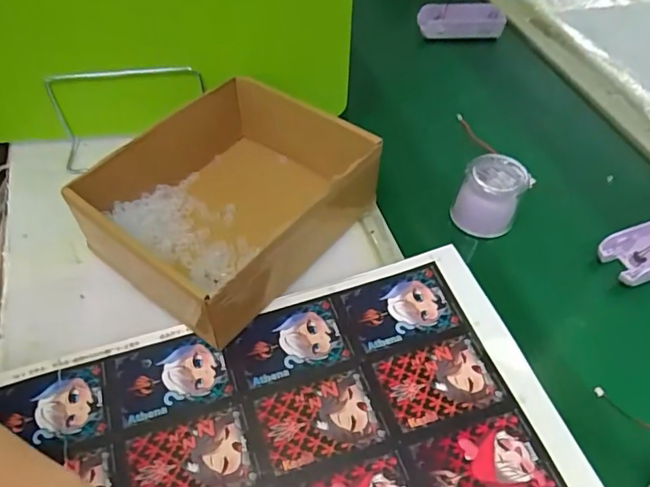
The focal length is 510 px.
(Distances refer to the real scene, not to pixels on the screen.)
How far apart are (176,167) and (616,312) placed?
0.442m

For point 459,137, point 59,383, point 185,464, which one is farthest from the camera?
point 459,137

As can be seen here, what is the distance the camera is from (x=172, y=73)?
0.509 meters

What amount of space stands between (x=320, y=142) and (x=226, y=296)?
198 mm

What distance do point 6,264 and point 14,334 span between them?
0.255ft

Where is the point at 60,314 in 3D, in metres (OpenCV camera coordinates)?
(-0.220, 0.060, 0.411)

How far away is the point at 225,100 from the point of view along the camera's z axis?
19.43 inches

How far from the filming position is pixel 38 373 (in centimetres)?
36.6

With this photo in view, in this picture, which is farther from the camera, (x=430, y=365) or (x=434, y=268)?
(x=434, y=268)

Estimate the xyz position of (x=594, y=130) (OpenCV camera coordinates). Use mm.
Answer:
(314, -129, 631)

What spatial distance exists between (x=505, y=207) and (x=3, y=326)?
0.445 metres

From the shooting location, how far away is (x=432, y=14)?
2.519 ft

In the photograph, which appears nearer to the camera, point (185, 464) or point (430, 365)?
point (185, 464)

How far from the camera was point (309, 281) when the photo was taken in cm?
43.3

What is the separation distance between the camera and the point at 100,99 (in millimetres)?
522

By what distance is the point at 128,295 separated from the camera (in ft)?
1.384

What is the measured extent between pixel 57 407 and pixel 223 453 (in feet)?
0.418

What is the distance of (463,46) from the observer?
0.733 m

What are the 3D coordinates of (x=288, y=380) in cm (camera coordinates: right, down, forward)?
(-2.8, 10.3, 37.0)

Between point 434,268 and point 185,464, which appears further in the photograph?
point 434,268

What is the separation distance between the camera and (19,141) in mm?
539

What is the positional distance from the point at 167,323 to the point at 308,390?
0.127m

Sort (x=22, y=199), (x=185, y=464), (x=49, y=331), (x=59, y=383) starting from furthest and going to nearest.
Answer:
(x=22, y=199) → (x=49, y=331) → (x=59, y=383) → (x=185, y=464)
